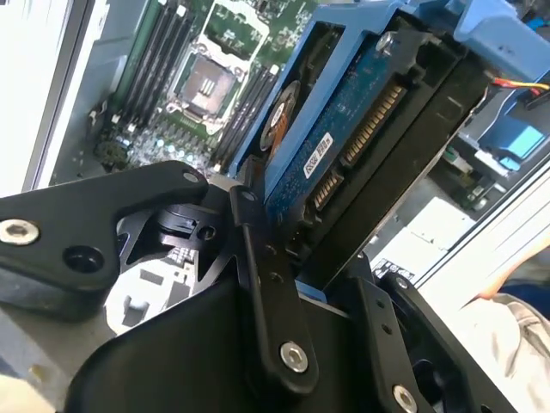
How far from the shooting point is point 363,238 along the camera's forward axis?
104 millimetres

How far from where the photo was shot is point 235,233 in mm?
99

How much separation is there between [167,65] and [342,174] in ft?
1.222

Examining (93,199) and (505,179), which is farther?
(505,179)

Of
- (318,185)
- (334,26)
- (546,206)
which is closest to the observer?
(318,185)

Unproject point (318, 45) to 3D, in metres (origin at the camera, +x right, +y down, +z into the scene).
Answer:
(0.021, -0.073, 0.155)

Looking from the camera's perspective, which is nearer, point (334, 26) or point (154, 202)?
point (154, 202)

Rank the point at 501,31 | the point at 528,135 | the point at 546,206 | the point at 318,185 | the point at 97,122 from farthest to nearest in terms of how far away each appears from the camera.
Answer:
the point at 546,206
the point at 97,122
the point at 528,135
the point at 318,185
the point at 501,31

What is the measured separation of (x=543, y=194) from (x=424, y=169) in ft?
1.968

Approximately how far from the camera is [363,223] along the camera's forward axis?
0.335 feet

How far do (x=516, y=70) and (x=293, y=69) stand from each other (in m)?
0.113

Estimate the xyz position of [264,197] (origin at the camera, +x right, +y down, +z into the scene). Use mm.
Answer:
(-4, -3, 132)

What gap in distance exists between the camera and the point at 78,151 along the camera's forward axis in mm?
396

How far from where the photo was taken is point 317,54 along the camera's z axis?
0.499 feet

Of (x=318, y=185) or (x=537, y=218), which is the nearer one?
(x=318, y=185)

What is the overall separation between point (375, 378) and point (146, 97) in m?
0.430

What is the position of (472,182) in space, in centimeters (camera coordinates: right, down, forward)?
(22.0, -2.4, 37.3)

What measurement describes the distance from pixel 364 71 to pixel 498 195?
0.326 m

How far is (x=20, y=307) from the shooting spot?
6.2cm

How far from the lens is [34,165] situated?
1.038 feet

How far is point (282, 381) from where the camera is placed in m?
0.061

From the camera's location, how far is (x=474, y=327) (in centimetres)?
77.9

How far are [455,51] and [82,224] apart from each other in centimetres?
9.5
